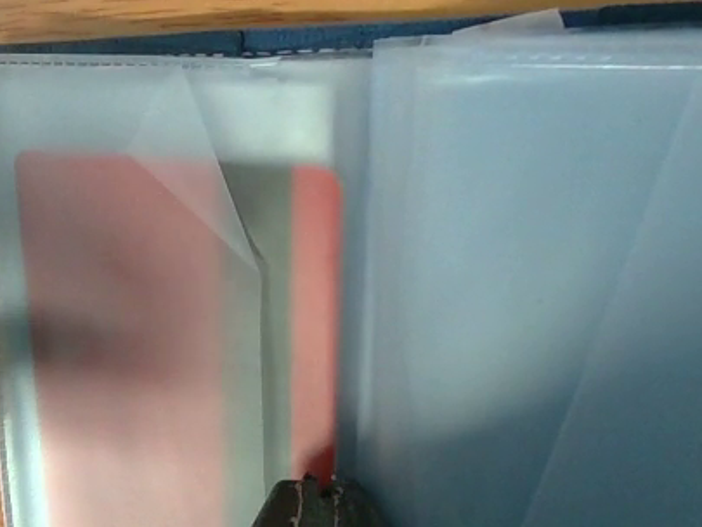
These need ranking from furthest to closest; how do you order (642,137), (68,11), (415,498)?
(68,11)
(415,498)
(642,137)

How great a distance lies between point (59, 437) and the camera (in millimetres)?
126

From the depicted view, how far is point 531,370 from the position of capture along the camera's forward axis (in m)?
0.079

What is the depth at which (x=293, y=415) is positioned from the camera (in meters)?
0.097

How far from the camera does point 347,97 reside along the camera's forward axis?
8.4cm

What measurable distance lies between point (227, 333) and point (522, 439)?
44 millimetres

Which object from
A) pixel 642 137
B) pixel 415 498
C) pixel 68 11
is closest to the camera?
pixel 642 137

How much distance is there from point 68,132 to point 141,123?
17mm

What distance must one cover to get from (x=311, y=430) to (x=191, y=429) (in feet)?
0.076

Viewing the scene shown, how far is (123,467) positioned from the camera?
11.8 cm

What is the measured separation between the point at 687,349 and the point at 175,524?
0.280ft

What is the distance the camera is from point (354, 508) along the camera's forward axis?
81mm

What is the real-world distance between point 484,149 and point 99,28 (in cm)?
6.8

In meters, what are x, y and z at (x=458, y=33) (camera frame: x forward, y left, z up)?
(0.079, -0.012, 0.026)

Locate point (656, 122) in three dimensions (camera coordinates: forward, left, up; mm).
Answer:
(68, -30, 14)

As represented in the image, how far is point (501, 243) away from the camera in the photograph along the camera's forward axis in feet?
0.255

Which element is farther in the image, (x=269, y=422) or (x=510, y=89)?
(x=269, y=422)

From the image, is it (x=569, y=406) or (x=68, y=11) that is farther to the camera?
(x=68, y=11)

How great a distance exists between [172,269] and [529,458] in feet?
0.189

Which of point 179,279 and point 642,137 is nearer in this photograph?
point 642,137

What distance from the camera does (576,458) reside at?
0.079 metres

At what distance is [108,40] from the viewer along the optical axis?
0.108 meters

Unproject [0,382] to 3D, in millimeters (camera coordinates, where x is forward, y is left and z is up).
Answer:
(131, 70, -24)
